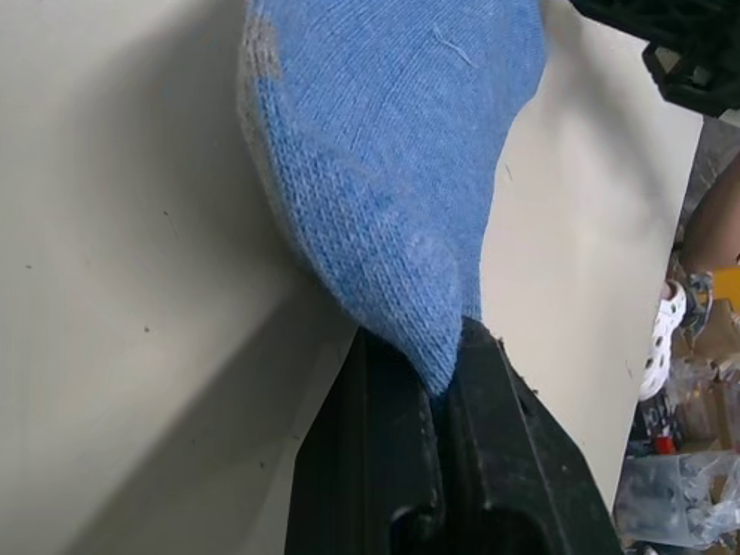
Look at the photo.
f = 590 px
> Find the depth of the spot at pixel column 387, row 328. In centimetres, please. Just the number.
7
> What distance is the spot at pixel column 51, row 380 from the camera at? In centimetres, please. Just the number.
7
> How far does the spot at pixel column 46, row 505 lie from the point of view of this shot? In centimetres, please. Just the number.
7
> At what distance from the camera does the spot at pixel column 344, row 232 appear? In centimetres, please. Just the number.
7
